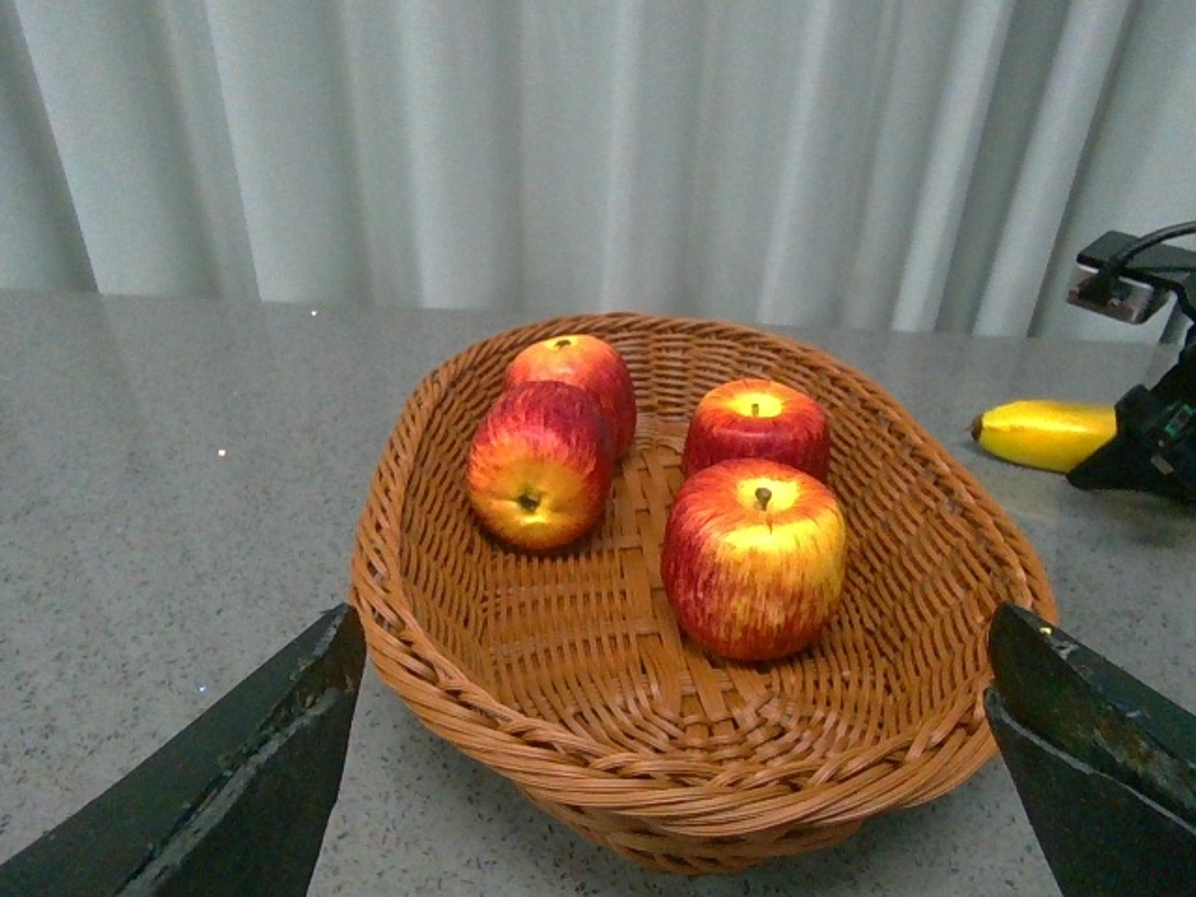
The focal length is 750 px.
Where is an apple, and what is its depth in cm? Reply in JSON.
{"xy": [754, 550], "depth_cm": 25.2}
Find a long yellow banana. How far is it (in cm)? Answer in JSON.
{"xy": [1043, 434], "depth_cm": 44.6}
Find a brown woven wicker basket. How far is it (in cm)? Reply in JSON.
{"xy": [767, 737], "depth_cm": 24.9}
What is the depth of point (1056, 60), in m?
0.56
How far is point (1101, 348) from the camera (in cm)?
63.7
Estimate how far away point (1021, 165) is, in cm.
61.1
